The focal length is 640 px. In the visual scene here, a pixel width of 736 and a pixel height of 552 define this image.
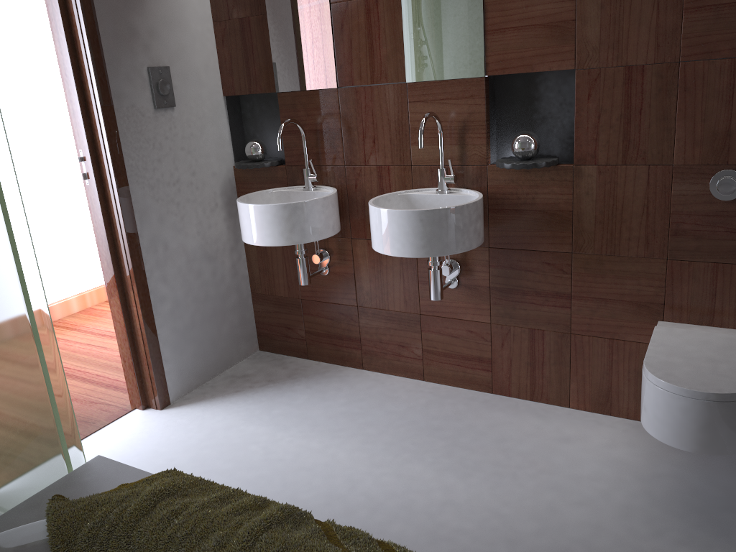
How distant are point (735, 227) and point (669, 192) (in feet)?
0.74

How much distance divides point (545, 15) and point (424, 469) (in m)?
1.59

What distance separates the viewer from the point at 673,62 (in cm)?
198

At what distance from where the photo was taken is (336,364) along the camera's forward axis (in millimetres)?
3057

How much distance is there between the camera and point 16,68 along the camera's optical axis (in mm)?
3679

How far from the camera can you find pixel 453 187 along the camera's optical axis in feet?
8.12

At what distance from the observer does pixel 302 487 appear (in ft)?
7.07

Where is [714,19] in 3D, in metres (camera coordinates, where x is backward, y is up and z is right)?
(-1.89, 0.76, 1.03)

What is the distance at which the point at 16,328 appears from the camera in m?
1.41

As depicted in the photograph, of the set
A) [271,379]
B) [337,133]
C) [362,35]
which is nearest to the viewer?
[362,35]

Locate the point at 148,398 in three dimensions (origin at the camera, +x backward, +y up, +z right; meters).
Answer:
(-2.77, -0.53, -0.96)

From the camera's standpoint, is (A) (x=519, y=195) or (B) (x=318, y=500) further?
(A) (x=519, y=195)

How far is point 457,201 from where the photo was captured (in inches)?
94.4

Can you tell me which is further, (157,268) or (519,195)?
(157,268)

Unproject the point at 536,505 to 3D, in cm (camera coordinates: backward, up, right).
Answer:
(-197, -71, 52)

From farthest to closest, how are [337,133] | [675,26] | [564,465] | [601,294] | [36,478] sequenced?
[337,133] > [601,294] > [564,465] > [675,26] > [36,478]

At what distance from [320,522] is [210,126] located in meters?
2.08

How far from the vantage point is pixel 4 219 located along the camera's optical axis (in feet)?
4.48

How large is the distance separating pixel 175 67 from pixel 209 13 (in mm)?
333

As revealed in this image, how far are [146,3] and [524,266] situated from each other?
180 cm

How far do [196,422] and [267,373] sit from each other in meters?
0.48

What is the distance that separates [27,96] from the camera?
3.75 m

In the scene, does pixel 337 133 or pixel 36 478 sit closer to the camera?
pixel 36 478
